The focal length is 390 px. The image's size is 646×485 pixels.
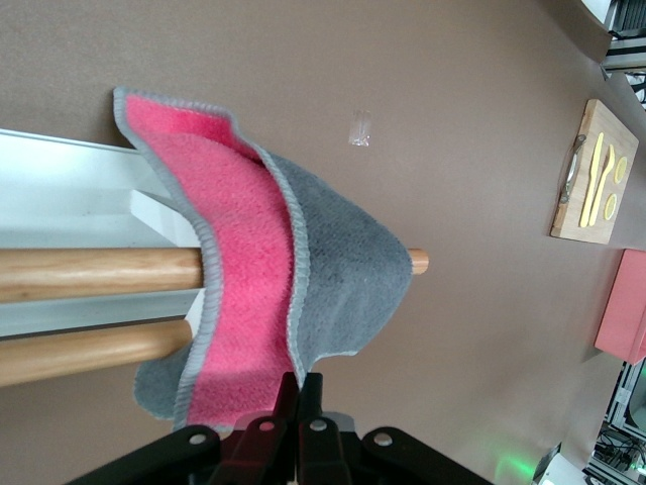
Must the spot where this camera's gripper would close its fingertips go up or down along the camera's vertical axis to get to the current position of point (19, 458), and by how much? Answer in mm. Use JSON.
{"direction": "down", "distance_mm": 62}

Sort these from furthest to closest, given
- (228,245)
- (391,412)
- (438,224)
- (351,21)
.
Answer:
(391,412)
(438,224)
(351,21)
(228,245)

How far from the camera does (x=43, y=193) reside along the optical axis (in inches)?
8.02

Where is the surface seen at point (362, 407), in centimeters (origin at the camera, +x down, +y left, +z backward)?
(18.5, -4.2, -44.9)

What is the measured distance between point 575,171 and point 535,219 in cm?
12.8

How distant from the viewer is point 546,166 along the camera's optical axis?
2.002 feet

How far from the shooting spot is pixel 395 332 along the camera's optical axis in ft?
1.48

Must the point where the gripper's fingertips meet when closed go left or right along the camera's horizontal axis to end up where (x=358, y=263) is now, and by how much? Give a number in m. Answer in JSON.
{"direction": "right", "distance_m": 0.024}

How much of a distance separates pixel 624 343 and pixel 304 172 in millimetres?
1276

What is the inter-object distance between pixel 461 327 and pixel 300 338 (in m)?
0.47

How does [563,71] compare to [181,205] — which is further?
[563,71]

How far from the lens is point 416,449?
105mm

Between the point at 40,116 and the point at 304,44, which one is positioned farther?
the point at 304,44

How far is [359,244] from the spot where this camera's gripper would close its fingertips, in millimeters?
68

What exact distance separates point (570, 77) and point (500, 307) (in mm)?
368

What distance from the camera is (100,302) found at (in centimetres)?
23.5

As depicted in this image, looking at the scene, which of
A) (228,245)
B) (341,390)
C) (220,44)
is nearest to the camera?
(228,245)

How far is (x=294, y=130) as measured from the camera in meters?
0.30

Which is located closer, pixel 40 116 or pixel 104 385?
pixel 40 116

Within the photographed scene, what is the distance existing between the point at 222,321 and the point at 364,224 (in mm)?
77

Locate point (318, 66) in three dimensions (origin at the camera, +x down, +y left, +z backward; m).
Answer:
(-0.137, 0.006, -0.296)

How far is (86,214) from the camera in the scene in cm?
21.8

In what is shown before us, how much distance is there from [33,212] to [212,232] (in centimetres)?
13.4

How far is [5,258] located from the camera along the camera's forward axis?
98mm

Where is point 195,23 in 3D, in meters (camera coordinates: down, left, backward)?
(-0.134, 0.078, -0.232)

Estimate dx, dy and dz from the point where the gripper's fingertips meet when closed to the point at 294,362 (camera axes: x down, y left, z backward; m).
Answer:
(-0.020, 0.002, 0.020)

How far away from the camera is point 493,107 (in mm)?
468
